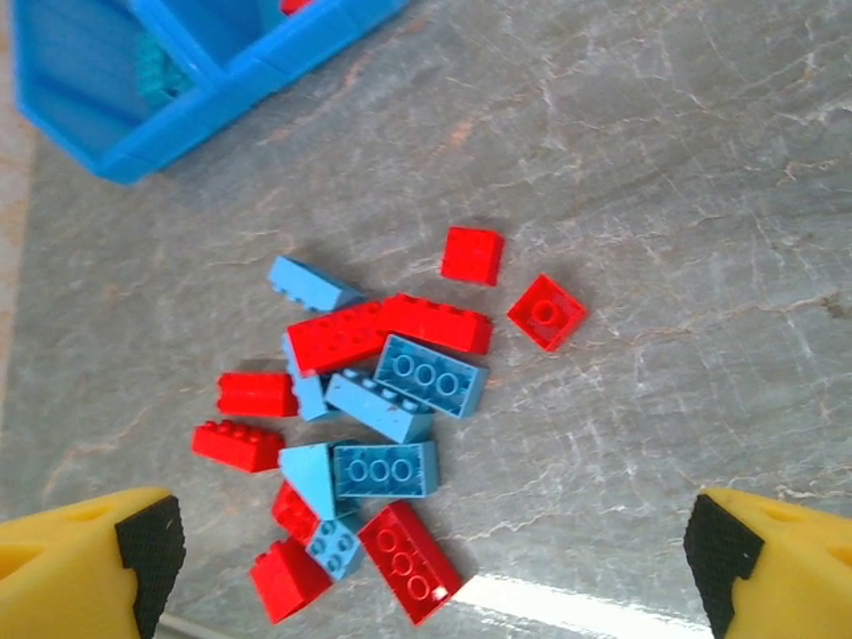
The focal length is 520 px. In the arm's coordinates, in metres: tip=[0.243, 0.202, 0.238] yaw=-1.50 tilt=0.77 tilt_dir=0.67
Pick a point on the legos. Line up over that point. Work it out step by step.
Legos: pixel (426, 377)
Spot straight below the gripper: (626, 436)
Gap right in the image ≈ -0.114 m
Gap up in the image ≈ 0.034 m
Image right, in the arm's axes = (cos(yaw), sin(yaw)) = (cos(-1.50), sin(-1.50)) = (0.071, -0.997)
Image up, in the arm's axes = (-sin(yaw), cos(yaw)) = (0.997, 0.071)
Move = gap right × image right + gap up × image up = -0.114 × (0.071, -0.997) + 0.034 × (0.997, 0.071) = (0.026, 0.116) m
New position = tip + move = (0.243, 0.202) + (0.026, 0.116) = (0.269, 0.318) m
Distance to move = √(0.026² + 0.116²) = 0.119 m
Lined up before the move (within 0.02 m)? 0.119 ≥ 0.02, so no
